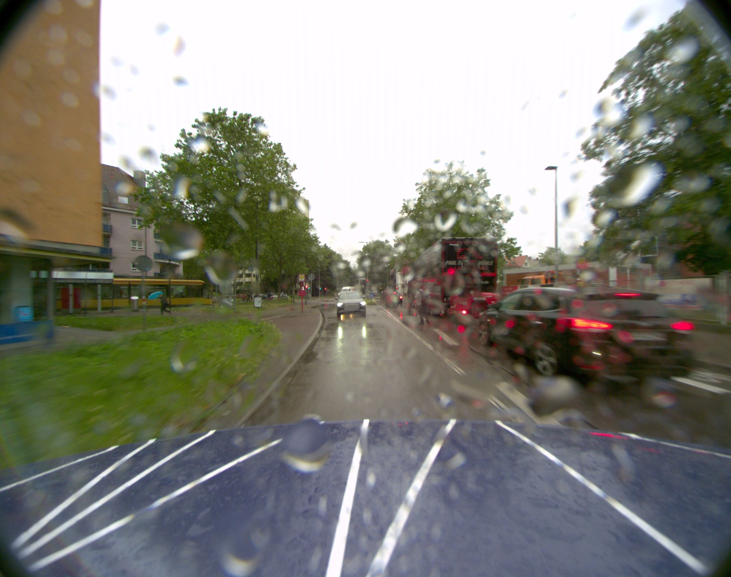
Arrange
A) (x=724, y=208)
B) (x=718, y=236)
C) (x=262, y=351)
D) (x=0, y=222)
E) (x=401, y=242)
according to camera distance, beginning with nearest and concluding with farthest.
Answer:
(x=262, y=351), (x=0, y=222), (x=724, y=208), (x=718, y=236), (x=401, y=242)

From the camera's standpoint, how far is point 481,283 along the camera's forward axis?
11.3 m

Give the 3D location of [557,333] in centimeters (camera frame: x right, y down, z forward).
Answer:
(307, 68, 413)

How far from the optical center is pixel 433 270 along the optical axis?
12188 mm

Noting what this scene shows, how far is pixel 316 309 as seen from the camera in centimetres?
2553

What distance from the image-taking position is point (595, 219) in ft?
39.9

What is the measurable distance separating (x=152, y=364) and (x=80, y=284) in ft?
80.3

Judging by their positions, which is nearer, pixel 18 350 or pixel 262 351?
pixel 262 351

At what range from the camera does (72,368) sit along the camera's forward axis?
15.3 ft

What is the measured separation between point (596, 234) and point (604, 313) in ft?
44.6

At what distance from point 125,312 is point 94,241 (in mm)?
15935

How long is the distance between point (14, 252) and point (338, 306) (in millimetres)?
11937

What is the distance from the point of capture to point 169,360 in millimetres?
4950

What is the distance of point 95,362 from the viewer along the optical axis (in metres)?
5.26

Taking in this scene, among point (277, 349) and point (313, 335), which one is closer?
point (277, 349)

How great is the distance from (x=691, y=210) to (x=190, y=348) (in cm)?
1619

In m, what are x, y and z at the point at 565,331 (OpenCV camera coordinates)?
(3.14, 0.64, 4.07)

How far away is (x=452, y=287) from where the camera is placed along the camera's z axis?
39.0ft

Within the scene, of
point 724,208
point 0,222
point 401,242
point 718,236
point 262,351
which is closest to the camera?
point 262,351

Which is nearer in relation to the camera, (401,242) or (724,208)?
(724,208)

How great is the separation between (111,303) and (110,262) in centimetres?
1837

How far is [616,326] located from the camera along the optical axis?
12.2ft

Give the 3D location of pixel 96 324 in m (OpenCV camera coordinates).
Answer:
(-12.20, 1.52, 11.59)
